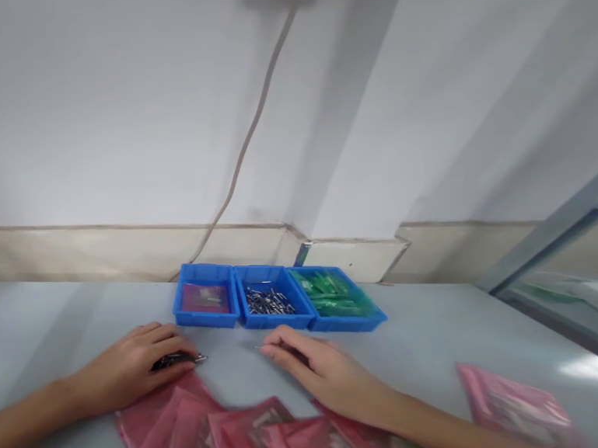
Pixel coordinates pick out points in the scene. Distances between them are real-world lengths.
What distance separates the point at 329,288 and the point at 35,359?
473mm

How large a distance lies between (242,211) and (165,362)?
361 mm

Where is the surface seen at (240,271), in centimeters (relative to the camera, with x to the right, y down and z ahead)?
(-10.1, 11.7, 45.4)

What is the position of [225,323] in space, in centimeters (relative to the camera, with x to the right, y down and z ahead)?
(-9.8, 19.6, 34.2)

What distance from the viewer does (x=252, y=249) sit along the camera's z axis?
536 millimetres

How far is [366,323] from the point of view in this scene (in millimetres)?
420

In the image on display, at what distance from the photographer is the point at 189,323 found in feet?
1.073

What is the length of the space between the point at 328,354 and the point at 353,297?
0.174m

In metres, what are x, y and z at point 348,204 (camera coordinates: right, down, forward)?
(0.070, -0.039, 0.471)

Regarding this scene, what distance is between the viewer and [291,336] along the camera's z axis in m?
0.301

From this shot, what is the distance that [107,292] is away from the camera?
0.344 m

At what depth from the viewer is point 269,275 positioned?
1.631ft

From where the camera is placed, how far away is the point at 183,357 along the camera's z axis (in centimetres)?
28.0

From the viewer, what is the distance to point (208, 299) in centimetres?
39.3

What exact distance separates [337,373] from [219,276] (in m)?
0.261

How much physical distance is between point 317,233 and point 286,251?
12.0cm

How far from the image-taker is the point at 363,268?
0.560 meters
